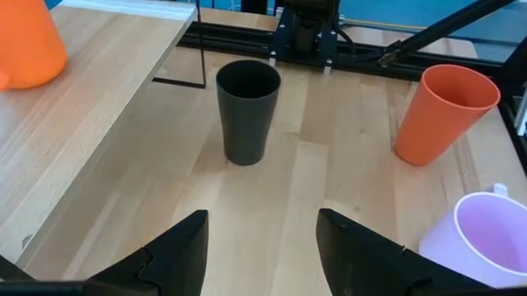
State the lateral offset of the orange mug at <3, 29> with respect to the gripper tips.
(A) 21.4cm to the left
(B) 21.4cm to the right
A
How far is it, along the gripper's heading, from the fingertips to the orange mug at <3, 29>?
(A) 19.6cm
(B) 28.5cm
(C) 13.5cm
A
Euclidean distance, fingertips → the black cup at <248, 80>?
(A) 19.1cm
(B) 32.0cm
B
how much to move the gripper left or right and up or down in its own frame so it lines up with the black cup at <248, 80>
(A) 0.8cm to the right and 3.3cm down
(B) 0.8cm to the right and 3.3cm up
B
